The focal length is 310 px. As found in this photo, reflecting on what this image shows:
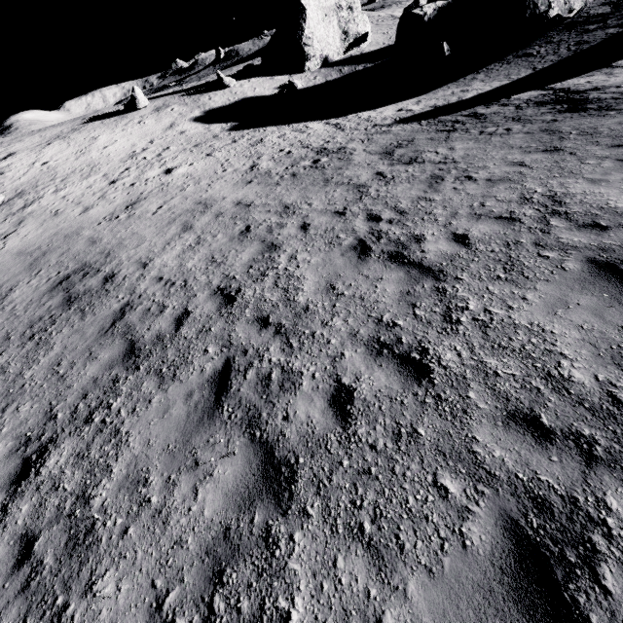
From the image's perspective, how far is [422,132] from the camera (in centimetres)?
1427

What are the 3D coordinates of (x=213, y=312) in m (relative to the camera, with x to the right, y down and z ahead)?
(-2.00, 0.03, 6.36)

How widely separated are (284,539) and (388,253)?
513 centimetres

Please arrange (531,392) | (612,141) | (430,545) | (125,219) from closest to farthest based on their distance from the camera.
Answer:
(430,545)
(531,392)
(612,141)
(125,219)

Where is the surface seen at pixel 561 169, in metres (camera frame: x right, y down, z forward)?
(5.76, -3.27, 7.19)

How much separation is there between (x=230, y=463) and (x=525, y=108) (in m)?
16.9

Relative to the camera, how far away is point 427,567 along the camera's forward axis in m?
2.56

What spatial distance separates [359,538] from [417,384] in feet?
5.77

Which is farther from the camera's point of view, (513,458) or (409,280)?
(409,280)

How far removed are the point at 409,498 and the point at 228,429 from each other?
7.78 ft

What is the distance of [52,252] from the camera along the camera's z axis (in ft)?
38.1

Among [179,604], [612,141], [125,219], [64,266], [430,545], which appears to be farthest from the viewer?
[125,219]

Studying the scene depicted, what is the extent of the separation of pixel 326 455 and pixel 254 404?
1.32m

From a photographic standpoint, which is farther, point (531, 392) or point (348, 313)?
point (348, 313)

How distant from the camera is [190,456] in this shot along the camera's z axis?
401 centimetres

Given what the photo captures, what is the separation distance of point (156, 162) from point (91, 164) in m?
4.95

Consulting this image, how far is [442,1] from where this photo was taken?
72.4ft

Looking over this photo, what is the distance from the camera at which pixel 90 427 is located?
191 inches

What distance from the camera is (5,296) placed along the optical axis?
9688mm

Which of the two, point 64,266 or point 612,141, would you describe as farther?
point 64,266

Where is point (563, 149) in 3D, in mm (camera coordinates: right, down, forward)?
(6563, -4228, 8125)

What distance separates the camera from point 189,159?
755 inches

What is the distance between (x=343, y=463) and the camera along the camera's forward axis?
3387 millimetres
